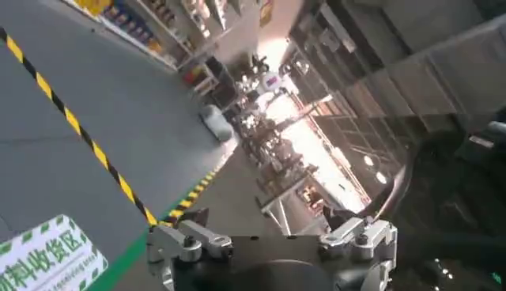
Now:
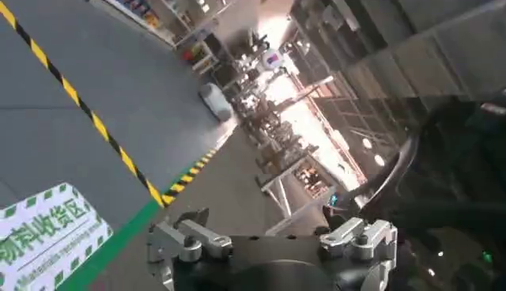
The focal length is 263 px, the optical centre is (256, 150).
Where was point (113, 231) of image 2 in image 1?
[108, 263]
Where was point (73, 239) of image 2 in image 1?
[68, 273]
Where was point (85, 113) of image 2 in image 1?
[86, 142]
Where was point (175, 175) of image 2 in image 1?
[173, 200]
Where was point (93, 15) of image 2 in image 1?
[98, 44]
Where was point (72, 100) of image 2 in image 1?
[73, 129]
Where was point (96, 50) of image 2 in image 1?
[98, 78]
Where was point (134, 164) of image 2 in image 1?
[133, 191]
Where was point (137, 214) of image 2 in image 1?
[133, 244]
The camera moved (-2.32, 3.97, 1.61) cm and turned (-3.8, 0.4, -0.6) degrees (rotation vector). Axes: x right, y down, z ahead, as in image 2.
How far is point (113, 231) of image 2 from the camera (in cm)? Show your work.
In image 1: (108, 263)
Lens distortion: small
With the camera's turn undone = (108, 263) rotated by (3.8, -0.4, 0.6) degrees = (108, 242)
Shift in y = 242 - 231 = 11 px
Pixels from centre = 242 - 150 = 92 px
Depth = (focal length · move down - pixels from centre · move ahead) / shift = (263 · 3.97 - 92 · 1.61) / 11 = (1044.11 - 148.12) / 11 = 895.99 / 11 = 81.5 cm
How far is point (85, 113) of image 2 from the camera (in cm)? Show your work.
In image 1: (86, 142)
Lens distortion: small
With the camera's turn undone = (86, 142) rotated by (3.8, -0.4, 0.6) degrees = (83, 123)
Shift in y = 123 - 113 = 10 px
Pixels from centre = 123 - 150 = -27 px
Depth = (focal length · move down - pixels from centre · move ahead) / shift = (263 · 3.97 - (-27) · 1.61) / 10 = (1044.11 - (-43.47)) / 10 = 1087.58 / 10 = 108.8 cm
